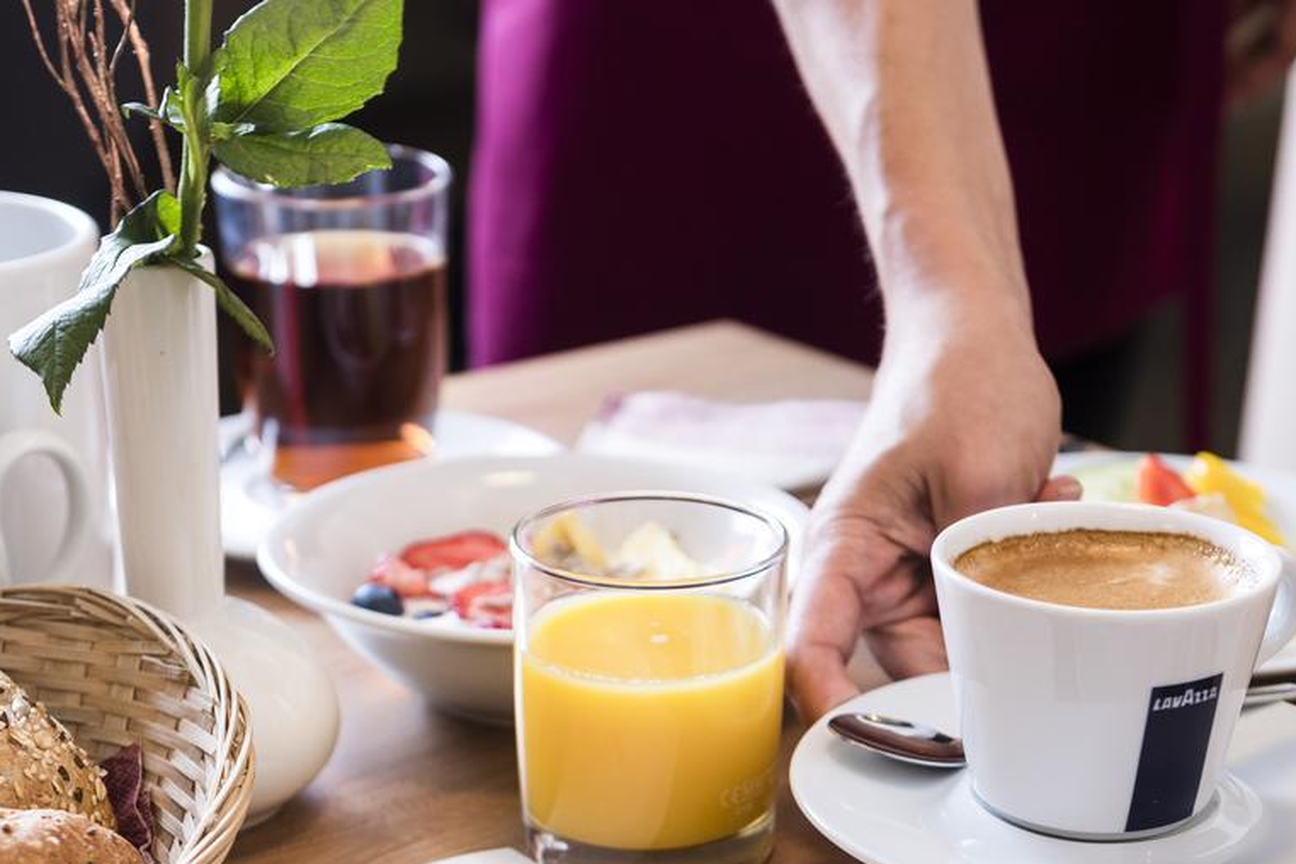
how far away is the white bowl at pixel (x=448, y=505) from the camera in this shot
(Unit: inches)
40.0 inches
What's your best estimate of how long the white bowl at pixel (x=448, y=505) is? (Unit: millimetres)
169 millimetres
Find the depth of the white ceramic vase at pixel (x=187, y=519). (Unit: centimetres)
87.2 centimetres
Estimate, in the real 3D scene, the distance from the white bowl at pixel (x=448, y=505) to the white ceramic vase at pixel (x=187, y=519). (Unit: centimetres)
15.9 centimetres
